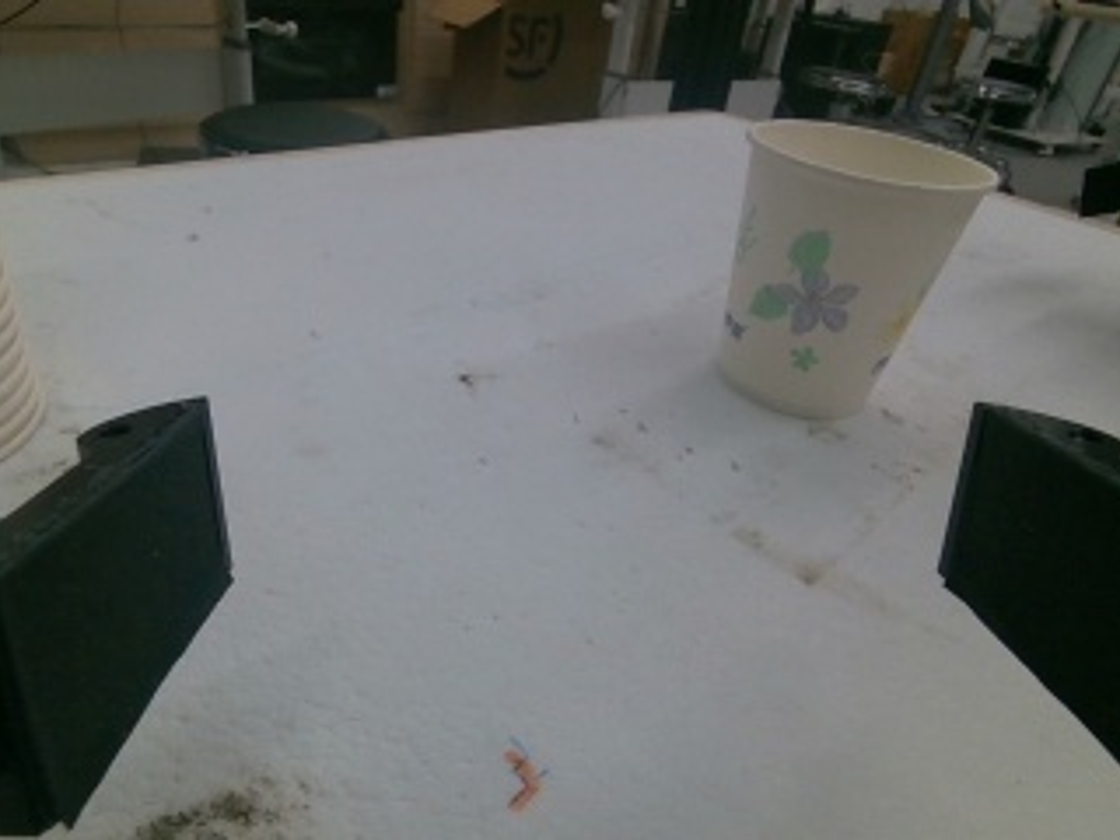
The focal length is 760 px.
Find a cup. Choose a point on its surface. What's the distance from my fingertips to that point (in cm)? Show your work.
Where the fingertips would meet: pixel (579, 470), depth: about 11.4 cm
Cup: pixel (862, 197), depth: about 20.8 cm
Forward = object depth - fingertip depth = 20.8 - 11.4 = 9.4 cm
Right of the fingertips: about 8.6 cm
Down from the fingertips: about -6.9 cm
Distance = sqrt(forward^2 + right^2 + down^2) = sqrt(9.4^2 + 8.6^2 + (-6.9)^2) = 14.5 cm
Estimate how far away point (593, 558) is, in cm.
18.6
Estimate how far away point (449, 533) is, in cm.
18.7
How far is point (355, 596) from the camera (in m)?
0.166
